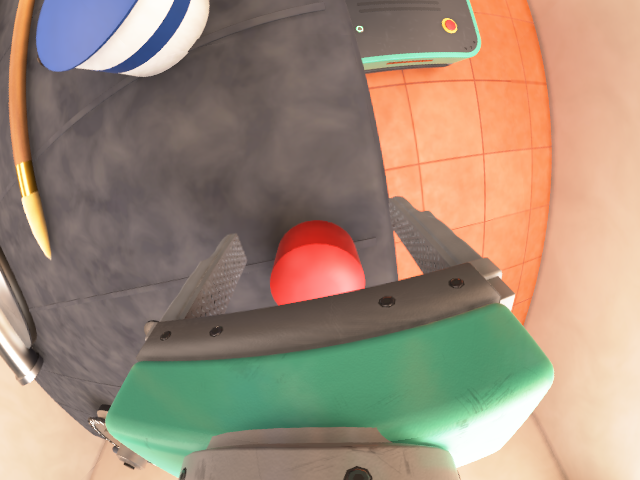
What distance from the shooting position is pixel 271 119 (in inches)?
7.11

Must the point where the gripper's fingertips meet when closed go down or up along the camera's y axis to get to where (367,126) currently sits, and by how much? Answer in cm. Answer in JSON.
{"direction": "up", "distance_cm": 8.0}

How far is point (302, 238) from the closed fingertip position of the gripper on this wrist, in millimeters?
10

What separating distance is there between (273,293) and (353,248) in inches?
2.73

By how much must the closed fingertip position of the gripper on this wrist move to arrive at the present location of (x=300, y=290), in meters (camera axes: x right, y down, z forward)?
(-0.010, 0.042, -0.006)

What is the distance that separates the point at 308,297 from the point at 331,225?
6.2 centimetres

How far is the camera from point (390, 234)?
227 millimetres

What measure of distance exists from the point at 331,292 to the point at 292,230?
6.2 cm

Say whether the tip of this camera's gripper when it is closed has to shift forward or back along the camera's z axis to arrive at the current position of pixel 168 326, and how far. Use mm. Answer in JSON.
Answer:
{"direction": "back", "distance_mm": 108}

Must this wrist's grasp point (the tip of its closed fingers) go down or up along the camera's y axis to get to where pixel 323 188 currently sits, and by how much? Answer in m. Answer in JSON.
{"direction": "up", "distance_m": 0.034}

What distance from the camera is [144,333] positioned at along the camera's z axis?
0.273m

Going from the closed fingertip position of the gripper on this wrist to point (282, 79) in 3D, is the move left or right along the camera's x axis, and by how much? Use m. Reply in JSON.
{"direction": "left", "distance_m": 0.024}

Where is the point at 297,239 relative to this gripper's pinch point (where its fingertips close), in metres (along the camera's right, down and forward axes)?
(-0.012, 0.006, 0.003)

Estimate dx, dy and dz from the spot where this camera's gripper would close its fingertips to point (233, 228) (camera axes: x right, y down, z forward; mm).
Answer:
(-70, -3, 31)

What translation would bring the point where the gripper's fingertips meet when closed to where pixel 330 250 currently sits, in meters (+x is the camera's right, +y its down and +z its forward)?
(0.011, 0.014, -0.011)

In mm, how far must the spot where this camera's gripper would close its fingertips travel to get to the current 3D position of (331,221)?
35

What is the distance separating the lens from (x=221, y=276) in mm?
146

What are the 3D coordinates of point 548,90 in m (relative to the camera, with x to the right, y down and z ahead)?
(1.035, -0.677, 0.724)

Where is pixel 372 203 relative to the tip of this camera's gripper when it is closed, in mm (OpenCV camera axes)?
(47, -23, 25)

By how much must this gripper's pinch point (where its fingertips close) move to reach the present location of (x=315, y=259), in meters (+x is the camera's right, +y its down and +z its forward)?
(0.001, 0.020, -0.014)
